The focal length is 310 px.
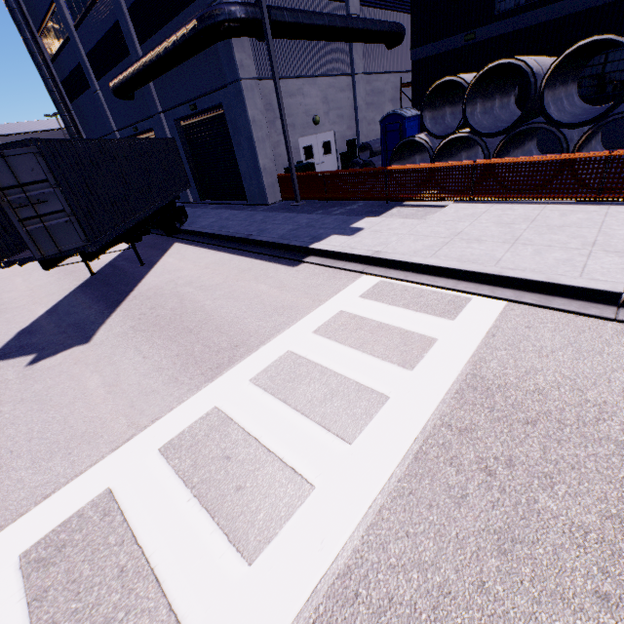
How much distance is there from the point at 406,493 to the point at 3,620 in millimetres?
3528

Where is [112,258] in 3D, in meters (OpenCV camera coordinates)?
(-7.69, -2.05, 12.04)

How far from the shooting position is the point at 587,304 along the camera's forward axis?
471 centimetres

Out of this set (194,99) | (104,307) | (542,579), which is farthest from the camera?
(194,99)

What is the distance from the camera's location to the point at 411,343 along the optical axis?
186 inches

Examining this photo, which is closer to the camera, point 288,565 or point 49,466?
point 288,565

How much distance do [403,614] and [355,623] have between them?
1.12ft

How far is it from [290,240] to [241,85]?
8.45 m

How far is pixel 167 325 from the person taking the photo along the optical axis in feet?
21.5

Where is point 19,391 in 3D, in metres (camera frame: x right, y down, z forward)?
(-5.02, 1.37, 5.36)

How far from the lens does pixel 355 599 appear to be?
7.59 feet

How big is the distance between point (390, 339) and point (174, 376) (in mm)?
3494

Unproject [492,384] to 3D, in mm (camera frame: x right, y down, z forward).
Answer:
(2208, 887, 3809)

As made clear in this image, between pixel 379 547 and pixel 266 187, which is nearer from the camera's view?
pixel 379 547

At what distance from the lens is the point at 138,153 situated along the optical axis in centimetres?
1130

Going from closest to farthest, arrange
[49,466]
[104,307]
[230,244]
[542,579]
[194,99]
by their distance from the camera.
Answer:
[542,579], [49,466], [104,307], [230,244], [194,99]

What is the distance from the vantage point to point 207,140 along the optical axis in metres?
17.1

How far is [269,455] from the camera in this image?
347cm

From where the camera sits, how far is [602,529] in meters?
2.42

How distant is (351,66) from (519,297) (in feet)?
59.7

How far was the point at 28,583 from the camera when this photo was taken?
9.09 feet

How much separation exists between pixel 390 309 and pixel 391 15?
2246 centimetres

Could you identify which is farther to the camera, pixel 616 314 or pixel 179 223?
pixel 179 223
